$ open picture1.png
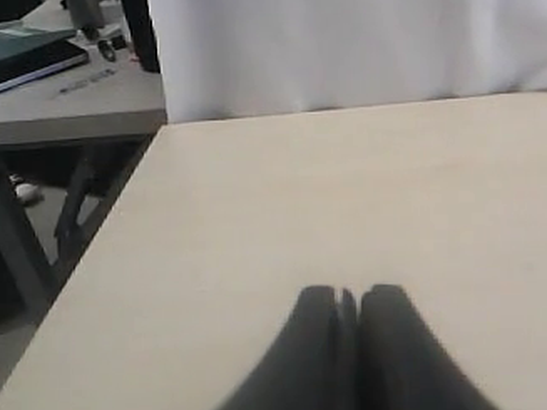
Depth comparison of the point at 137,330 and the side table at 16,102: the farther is the side table at 16,102.
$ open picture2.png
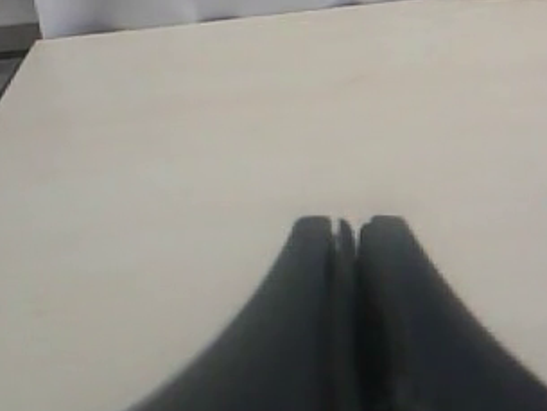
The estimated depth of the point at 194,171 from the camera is 505 mm.
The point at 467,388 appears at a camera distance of 76 mm.
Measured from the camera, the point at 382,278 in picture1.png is 479 mm away.
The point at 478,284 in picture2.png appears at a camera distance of 392 mm.
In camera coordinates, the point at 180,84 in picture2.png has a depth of 594 mm.
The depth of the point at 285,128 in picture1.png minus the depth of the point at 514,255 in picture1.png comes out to 215 mm.
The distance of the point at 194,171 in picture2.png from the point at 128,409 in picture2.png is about 170 mm.
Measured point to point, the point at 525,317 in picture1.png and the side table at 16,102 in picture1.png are 636 mm apart.
